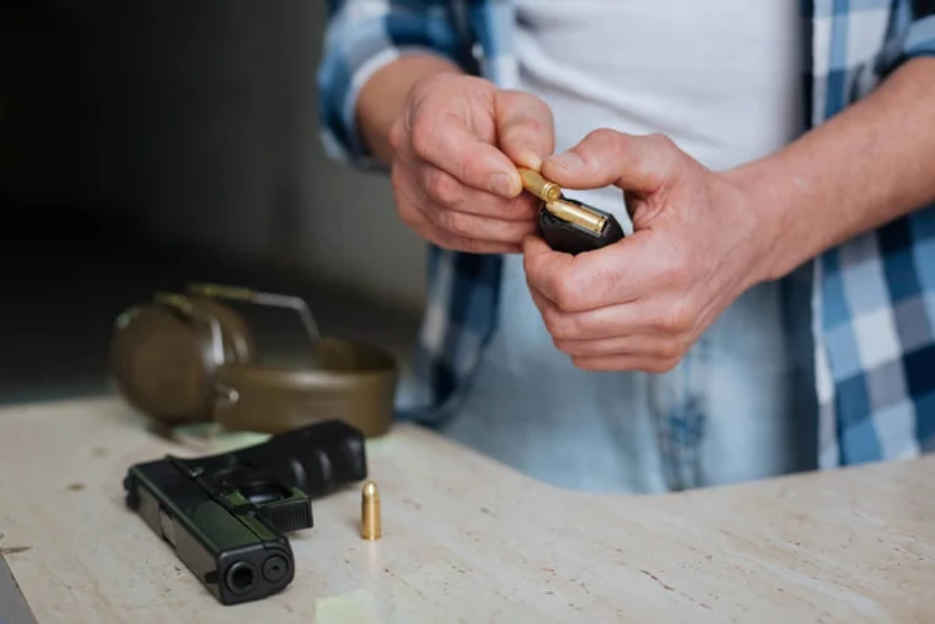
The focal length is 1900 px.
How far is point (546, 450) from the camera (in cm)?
136.2
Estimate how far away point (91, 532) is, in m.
1.009
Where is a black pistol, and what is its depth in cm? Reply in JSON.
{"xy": [245, 504], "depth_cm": 97.5}
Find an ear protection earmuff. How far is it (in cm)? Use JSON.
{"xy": [229, 375], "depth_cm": 119.4}
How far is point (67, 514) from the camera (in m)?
1.041
